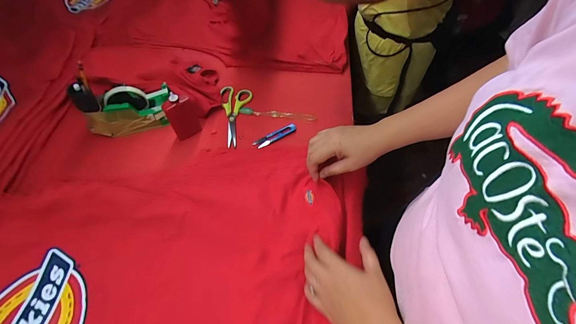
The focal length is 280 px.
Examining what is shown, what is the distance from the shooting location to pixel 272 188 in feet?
1.766

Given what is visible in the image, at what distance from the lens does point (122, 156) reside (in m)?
0.598

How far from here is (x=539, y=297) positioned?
0.554 ft

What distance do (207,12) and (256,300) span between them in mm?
836

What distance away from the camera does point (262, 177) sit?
21.88 inches

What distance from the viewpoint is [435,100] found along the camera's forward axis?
44.5 cm

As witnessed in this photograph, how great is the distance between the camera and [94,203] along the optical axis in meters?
0.479

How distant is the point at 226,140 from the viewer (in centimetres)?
61.7

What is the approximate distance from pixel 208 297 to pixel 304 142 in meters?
0.345

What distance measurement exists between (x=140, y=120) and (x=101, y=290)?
0.342 m

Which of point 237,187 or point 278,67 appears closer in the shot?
point 237,187

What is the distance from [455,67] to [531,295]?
1.515 meters

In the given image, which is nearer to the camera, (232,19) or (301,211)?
(301,211)

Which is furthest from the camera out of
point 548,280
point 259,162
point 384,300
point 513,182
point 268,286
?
point 259,162

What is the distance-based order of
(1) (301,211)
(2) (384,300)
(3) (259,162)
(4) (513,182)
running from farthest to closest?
(3) (259,162)
(1) (301,211)
(2) (384,300)
(4) (513,182)

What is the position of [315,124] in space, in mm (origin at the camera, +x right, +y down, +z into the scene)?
(65, -88, 650)

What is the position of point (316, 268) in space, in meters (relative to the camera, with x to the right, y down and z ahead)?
(0.041, 0.156, 0.407)

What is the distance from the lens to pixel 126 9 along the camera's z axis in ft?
3.077

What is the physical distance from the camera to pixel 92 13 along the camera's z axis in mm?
865

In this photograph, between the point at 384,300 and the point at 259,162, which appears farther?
the point at 259,162

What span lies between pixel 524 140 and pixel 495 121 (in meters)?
0.041

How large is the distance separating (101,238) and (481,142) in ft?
1.839

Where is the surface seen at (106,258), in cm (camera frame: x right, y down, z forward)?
(-30.8, 16.2, 47.1)
